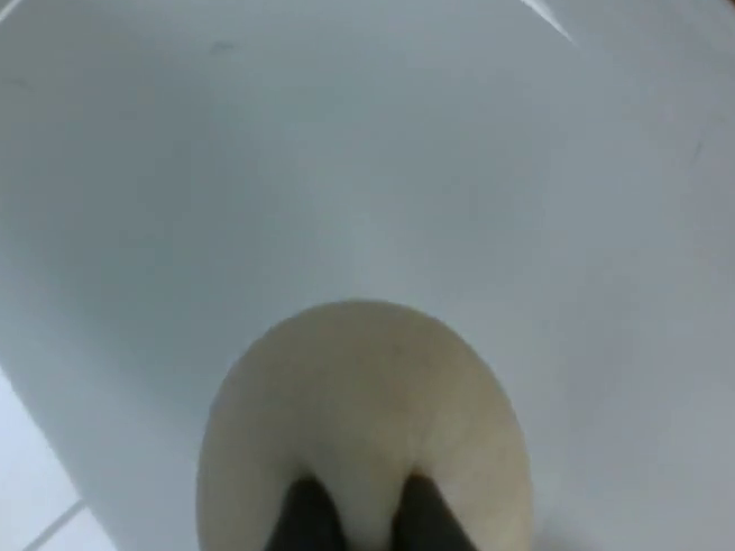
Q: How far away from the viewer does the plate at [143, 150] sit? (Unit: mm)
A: 204
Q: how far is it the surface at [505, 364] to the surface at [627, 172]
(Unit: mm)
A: 39
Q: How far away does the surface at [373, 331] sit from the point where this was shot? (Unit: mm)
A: 124
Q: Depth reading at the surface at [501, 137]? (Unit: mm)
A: 183
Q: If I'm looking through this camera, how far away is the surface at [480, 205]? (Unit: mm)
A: 184
